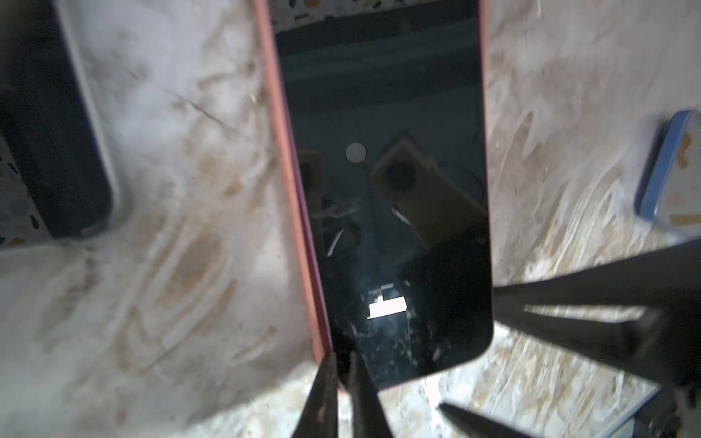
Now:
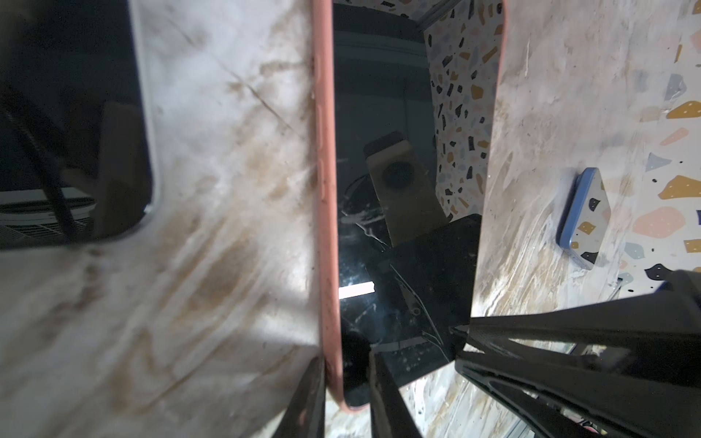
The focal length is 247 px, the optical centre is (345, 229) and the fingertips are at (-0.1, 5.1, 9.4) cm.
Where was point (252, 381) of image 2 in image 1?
[234, 357]
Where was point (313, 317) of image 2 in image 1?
[287, 302]
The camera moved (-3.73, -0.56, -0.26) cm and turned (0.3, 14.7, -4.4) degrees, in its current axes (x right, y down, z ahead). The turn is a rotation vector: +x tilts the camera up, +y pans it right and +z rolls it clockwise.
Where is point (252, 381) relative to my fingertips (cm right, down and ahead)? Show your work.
In image 1: (234, 357)
Lens distortion: small
With the camera's turn undone = (234, 357) rotated by (-0.3, -14.7, 4.4) degrees = (133, 369)
Shift in x = 133 − 252 = -119 px
Pixels from centre = 133 − 345 = -212 px
Depth = (focal length × move right − pixels from centre × move ahead) / shift = (247 × (-3.73) − (-212) × (-0.26)) / (-119) = (-921.31 − 55.12) / (-119) = -976.43 / (-119) = 8.2 cm
Right of the camera ≈ -3.1 cm
Down from the camera ≈ 4.7 cm
Offset = (right, down, depth) − fingertips = (-3.1, 4.7, 8.2) − (-0.1, 5.1, 9.4) = (-3.0, -0.4, -1.2) cm
Is that point where the fingertips would close? maybe
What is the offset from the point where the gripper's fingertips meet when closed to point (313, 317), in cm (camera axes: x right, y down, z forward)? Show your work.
In image 1: (287, 302)
Lens distortion: small
With the camera's turn undone = (287, 302) rotated by (-0.3, -14.7, 4.4) degrees = (208, 303)
Shift in x = 208 − 313 = -105 px
Pixels from centre = 208 − 345 = -137 px
Depth = (focal length × move right − pixels from centre × move ahead) / shift = (247 × (-3.73) − (-137) × (-0.26)) / (-105) = (-921.31 − 35.62) / (-105) = -956.93 / (-105) = 9.1 cm
Right of the camera ≈ -1.2 cm
Down from the camera ≈ 3.0 cm
Offset = (right, down, depth) − fingertips = (-1.2, 3.0, 9.1) − (-0.1, 5.1, 9.4) = (-1.1, -2.1, -0.3) cm
Is that point where the fingertips would close? no
